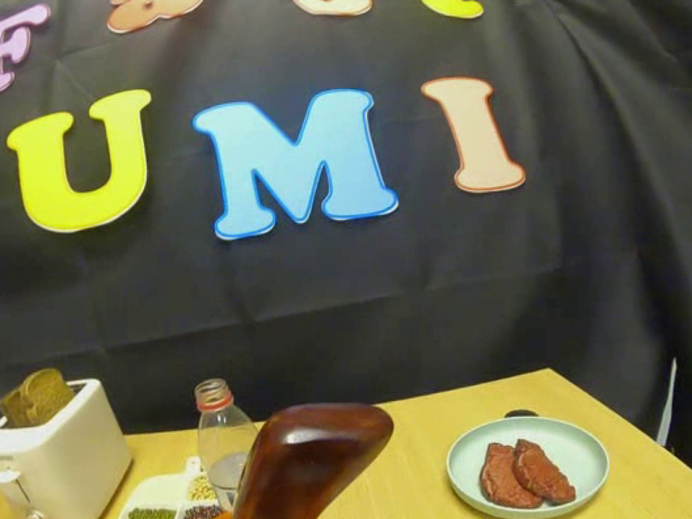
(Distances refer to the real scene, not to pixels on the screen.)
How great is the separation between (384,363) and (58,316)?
656 millimetres

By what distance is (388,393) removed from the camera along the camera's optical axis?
76.9 cm

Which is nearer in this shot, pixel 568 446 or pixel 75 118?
pixel 568 446

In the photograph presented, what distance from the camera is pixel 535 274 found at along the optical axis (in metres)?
0.796

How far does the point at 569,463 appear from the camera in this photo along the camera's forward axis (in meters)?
0.404

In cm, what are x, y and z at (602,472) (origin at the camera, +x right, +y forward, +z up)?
(31.0, 35.5, -24.1)

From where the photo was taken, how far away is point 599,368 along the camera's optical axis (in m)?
0.731

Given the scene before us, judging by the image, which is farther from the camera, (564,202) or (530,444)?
(564,202)

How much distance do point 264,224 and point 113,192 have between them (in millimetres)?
303

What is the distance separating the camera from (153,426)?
72.1cm

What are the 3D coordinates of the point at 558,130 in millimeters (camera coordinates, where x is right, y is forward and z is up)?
(478, 804, 339)

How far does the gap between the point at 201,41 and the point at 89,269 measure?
23.29 inches

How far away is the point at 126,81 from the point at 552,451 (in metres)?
1.022

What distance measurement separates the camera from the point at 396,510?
396mm

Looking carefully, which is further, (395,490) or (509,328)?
(509,328)

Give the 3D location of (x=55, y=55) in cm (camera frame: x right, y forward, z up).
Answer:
(-59.5, 68.4, 57.8)

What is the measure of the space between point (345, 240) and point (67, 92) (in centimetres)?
68.8

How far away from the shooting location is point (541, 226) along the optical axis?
31.51 inches

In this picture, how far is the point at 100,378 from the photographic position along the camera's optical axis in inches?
27.72

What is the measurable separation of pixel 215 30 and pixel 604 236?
0.913 metres

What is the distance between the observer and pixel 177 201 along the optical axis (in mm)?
733
